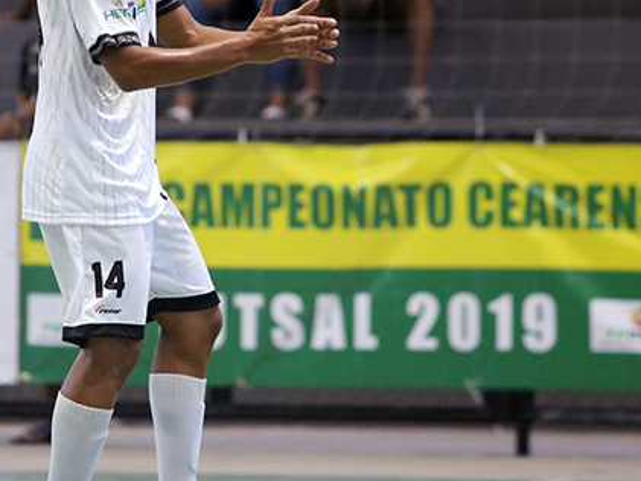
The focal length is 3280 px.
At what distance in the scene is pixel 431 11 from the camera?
73.6ft

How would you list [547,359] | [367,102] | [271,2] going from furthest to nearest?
[367,102]
[547,359]
[271,2]

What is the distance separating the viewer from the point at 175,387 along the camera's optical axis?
9890 millimetres

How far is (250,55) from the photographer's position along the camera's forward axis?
8.91 meters

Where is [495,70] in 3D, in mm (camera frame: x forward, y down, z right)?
(23305, -1205, 1242)

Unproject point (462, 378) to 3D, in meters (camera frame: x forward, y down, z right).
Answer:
(16.19, 0.68, 0.70)

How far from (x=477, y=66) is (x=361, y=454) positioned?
7191mm

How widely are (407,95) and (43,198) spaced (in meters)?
12.4

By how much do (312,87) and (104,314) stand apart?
12581 mm

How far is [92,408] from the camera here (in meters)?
9.38

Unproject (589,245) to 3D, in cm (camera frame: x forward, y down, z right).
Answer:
(1614, 3, 132)

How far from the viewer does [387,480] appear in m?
14.4

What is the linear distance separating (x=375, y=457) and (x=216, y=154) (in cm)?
171

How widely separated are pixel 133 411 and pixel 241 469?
2.15 metres

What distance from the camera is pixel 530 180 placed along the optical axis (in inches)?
639

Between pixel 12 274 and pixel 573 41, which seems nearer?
pixel 12 274

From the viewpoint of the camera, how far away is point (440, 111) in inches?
892

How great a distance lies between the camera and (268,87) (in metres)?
22.6

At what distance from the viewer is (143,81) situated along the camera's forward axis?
30.1 ft

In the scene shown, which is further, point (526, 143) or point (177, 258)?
point (526, 143)

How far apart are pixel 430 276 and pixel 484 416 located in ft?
2.69

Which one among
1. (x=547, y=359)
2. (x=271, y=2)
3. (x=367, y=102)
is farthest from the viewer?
(x=367, y=102)

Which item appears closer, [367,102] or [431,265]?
[431,265]
